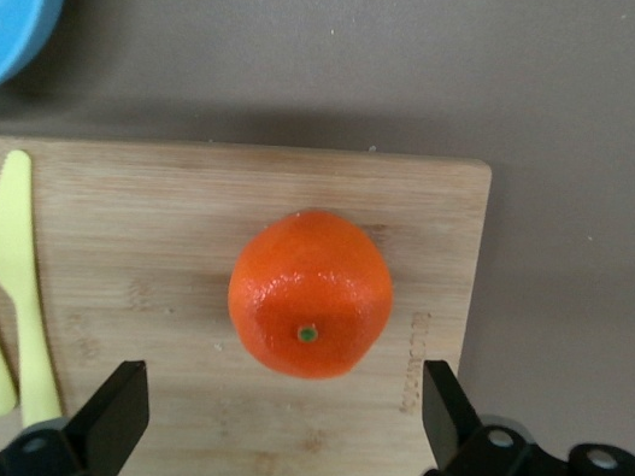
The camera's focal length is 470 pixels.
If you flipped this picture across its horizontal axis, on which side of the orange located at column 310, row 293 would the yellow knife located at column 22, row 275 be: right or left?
left
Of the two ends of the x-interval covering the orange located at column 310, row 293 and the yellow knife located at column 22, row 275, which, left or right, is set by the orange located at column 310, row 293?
right
